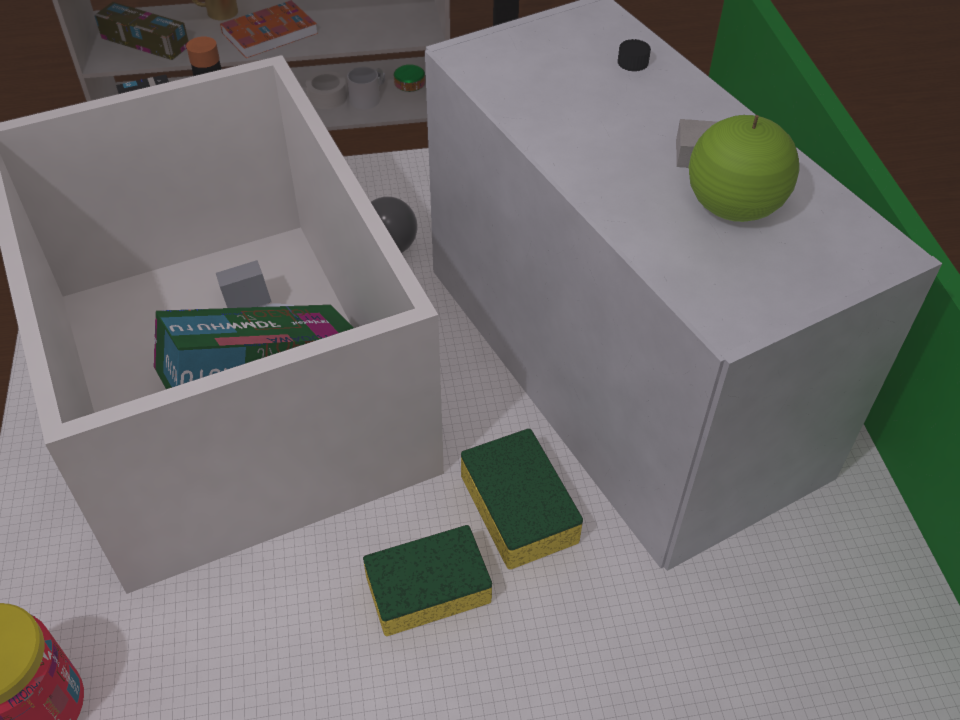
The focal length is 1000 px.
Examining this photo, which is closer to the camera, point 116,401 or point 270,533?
point 270,533

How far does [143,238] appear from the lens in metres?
1.09

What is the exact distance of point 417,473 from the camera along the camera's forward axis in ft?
3.06

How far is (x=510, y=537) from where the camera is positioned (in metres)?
0.86

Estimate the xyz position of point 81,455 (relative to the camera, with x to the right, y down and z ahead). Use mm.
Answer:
(-288, 69, 726)

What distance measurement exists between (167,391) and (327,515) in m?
0.24

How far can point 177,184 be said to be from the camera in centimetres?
106.1

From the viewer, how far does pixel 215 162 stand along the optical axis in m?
1.06

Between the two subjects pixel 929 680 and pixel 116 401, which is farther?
pixel 116 401

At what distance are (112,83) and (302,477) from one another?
7.191ft

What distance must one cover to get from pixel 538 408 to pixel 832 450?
0.920 ft

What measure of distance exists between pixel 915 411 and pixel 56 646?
0.74 meters

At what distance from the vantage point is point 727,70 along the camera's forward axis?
122.2 centimetres

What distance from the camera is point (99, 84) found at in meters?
2.55

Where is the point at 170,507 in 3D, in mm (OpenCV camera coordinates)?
(-250, 119, 812)

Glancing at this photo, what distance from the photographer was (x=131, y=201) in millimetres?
1051

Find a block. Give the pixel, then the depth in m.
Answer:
(243,286), 1.039 m

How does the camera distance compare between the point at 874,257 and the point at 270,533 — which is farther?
the point at 270,533
